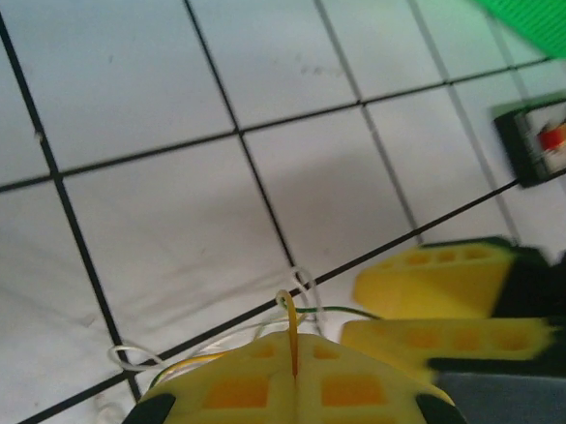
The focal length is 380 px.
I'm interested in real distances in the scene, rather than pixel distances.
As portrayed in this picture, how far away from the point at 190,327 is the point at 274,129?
127 millimetres

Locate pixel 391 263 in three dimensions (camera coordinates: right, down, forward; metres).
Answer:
(0.048, 0.023, 0.170)

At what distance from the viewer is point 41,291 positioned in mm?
170

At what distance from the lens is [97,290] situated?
17.9cm

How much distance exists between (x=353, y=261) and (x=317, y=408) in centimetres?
18.6

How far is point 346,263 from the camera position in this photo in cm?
24.0

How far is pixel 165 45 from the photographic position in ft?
0.731

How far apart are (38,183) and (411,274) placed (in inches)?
6.90

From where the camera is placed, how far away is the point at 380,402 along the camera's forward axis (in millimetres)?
64

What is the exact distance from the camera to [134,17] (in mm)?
219

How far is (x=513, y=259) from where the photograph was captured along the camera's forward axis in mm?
148

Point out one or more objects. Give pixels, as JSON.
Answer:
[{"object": "thin yellow wire", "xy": [291, 317]}]

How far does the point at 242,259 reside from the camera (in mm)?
212

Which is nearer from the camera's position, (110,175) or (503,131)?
(110,175)

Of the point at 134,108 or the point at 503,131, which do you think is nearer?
the point at 134,108

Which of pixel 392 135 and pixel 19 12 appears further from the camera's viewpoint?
pixel 392 135

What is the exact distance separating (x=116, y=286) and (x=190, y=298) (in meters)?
0.036

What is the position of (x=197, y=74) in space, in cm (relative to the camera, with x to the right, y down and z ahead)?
(-5.1, -8.2, 22.7)
